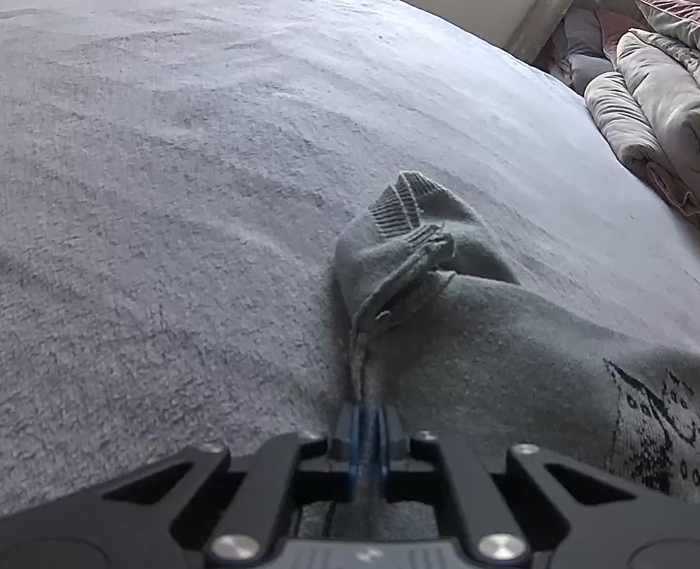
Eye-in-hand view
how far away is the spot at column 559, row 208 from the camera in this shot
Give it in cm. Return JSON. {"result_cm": 40.1}
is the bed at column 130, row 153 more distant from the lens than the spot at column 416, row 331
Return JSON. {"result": true}
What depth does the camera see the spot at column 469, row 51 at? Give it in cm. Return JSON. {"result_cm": 90.0}
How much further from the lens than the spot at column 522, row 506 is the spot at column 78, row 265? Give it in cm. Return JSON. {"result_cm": 8.1}
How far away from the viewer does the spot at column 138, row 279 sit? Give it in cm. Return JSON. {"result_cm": 16.8}
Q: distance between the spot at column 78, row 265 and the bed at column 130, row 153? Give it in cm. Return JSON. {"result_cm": 8.6}
